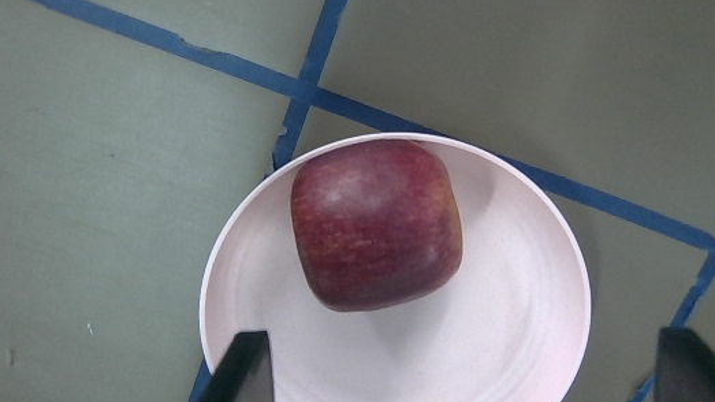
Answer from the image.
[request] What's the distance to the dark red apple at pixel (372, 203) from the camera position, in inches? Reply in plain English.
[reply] The distance from the camera to the dark red apple at pixel (372, 203) is 10.0 in.
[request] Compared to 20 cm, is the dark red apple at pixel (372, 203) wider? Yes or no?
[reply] No.
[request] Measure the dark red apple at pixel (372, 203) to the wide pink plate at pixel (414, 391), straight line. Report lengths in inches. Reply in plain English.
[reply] The dark red apple at pixel (372, 203) and the wide pink plate at pixel (414, 391) are 6.0 in apart.
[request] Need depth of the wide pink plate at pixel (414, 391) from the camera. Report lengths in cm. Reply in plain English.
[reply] From where the picture was taken, the wide pink plate at pixel (414, 391) is about 36.0 cm away.
